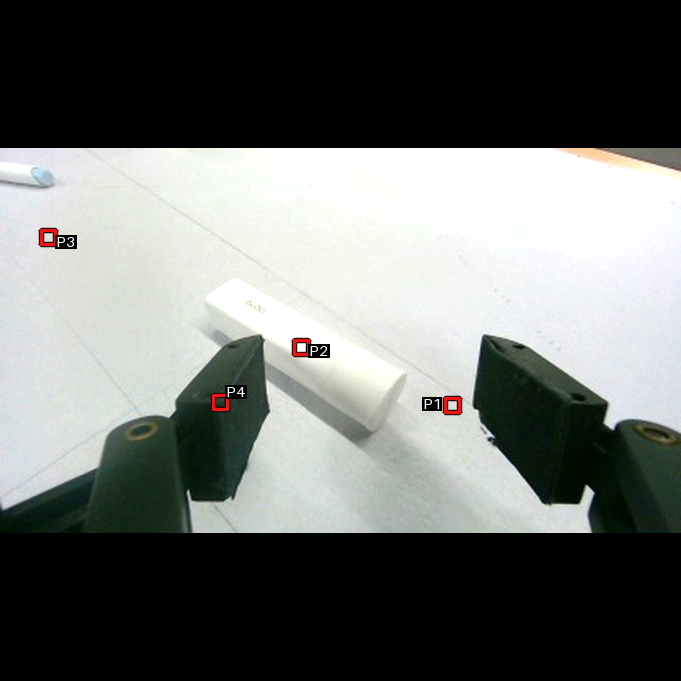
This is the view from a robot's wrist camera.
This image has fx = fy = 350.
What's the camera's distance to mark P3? 208 mm
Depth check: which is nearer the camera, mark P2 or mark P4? mark P4
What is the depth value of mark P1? 144 mm
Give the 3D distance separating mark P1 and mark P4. 106 mm
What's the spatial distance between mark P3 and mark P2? 188 mm
